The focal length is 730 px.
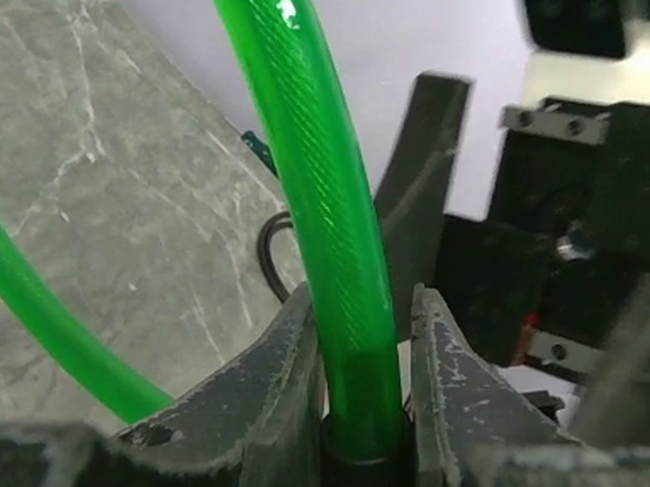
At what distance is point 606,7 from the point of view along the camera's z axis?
0.23m

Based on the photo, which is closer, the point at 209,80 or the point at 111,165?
the point at 111,165

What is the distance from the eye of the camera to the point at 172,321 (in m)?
0.53

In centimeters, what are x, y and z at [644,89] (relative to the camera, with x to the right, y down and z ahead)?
(11.3, -5.5, 24.7)

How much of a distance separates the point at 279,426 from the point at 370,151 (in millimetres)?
688

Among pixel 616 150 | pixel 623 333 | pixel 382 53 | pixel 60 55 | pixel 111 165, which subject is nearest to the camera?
pixel 623 333

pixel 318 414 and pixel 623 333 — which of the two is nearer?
pixel 318 414

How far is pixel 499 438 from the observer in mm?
75

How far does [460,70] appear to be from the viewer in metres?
0.70

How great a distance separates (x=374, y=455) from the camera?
116 mm

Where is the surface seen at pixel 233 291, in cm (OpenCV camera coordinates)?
(-7.0, 3.7, 59.5)

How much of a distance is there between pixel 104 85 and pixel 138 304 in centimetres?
23.5

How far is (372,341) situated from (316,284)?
12mm

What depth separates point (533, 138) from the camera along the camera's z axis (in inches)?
10.61

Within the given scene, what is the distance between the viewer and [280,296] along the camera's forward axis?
625mm

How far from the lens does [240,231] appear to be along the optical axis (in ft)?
2.14

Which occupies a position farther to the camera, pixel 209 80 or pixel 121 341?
pixel 209 80

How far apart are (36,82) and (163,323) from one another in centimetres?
22.9

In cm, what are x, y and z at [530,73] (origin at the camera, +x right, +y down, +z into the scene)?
(7.9, -6.5, 27.2)

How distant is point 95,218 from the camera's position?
0.55 metres

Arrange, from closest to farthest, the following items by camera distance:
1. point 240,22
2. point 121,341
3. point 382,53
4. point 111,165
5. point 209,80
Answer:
point 240,22, point 121,341, point 111,165, point 382,53, point 209,80

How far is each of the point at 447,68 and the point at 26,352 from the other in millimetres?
454

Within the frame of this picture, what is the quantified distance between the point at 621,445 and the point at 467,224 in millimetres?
103
